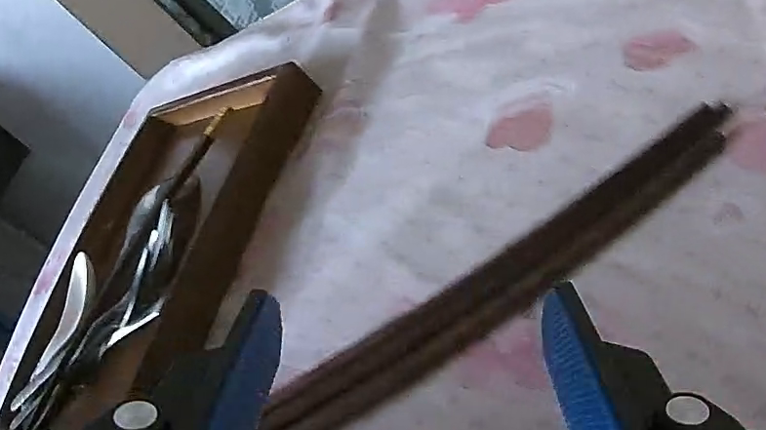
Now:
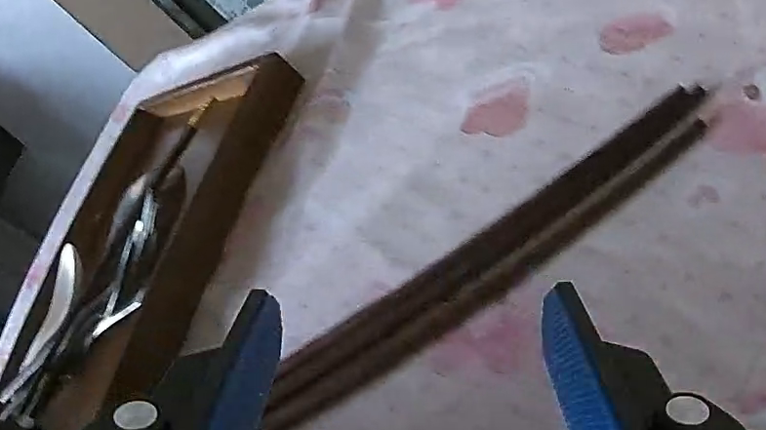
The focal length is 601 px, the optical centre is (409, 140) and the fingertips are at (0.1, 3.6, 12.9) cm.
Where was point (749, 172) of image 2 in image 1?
out of view
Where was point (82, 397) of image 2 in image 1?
[95, 405]
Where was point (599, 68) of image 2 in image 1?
[623, 84]
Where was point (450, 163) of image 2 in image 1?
[474, 177]
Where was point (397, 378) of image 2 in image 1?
[423, 392]
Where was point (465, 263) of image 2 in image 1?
[491, 279]
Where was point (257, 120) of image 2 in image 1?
[274, 130]
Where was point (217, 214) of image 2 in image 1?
[234, 227]
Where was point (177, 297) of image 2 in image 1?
[194, 309]
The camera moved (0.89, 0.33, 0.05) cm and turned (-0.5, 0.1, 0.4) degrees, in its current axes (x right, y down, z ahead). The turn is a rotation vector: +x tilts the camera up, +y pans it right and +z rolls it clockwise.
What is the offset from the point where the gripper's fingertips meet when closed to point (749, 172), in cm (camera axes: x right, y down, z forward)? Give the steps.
Same point in image 1: out of view, so can't triangulate
Estimated depth ≈ 15.7 cm
Right of the camera ≈ 10.1 cm
Down from the camera ≈ 0.9 cm
Offset = (right, down, depth) − fingertips = (10.1, 0.9, 15.7) − (0.1, 3.6, 12.9) = (10.0, -2.7, 2.8) cm
Is that point where the fingertips would close? no
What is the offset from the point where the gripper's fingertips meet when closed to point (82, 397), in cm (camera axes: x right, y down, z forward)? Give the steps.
Same point in image 1: (95, 405)
Lens distortion: too large to triangulate
Estimated depth ≈ 28.2 cm
Right of the camera ≈ -18.6 cm
Down from the camera ≈ 14.6 cm
Offset = (right, down, depth) − fingertips = (-18.6, 14.6, 28.2) − (0.1, 3.6, 12.9) = (-18.7, 11.0, 15.3) cm
Is that point where the fingertips would close? no
